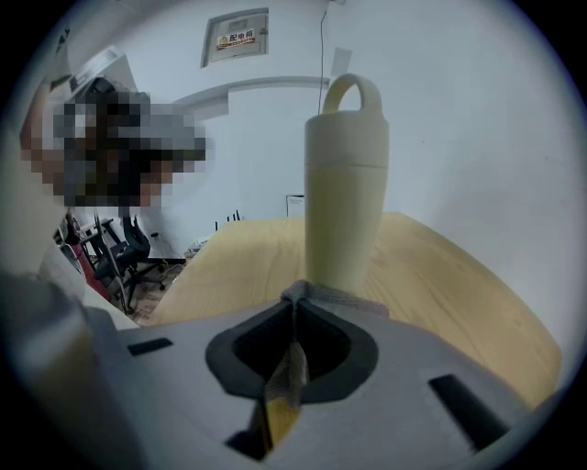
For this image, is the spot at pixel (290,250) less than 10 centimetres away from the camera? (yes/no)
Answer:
no
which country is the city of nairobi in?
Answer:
kenya
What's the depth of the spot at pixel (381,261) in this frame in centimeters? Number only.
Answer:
21.3
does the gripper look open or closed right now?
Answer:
looks closed
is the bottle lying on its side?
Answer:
no, it's standing upright.
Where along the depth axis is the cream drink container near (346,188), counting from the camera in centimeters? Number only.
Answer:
9.1
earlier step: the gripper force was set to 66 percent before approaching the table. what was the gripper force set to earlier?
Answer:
it was set to 66 percent.
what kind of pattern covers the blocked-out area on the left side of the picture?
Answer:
it's covered by a blocky pixelated mosaic.
